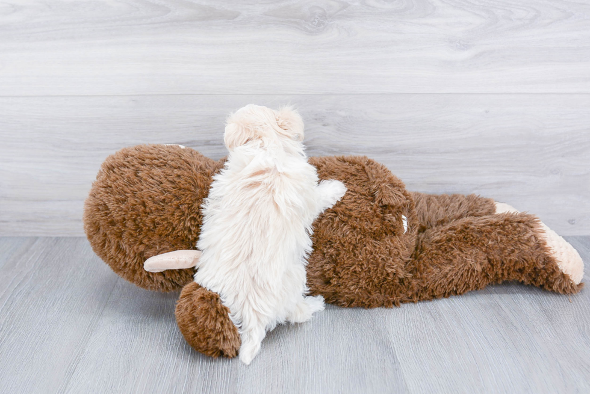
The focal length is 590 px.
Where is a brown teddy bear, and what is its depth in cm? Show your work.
Position in the image: (344, 239)
Edges: (83, 221), (578, 257)
Apparent size = √((578 − 83)² + (257 − 221)²) = 496 px
Actual size ≈ 58.0 cm
Depth = focal length × actual size / apparent size = 590 × 58.0 / 496 = 69.0 cm
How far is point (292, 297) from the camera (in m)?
0.66
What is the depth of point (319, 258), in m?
0.69
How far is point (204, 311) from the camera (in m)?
0.61
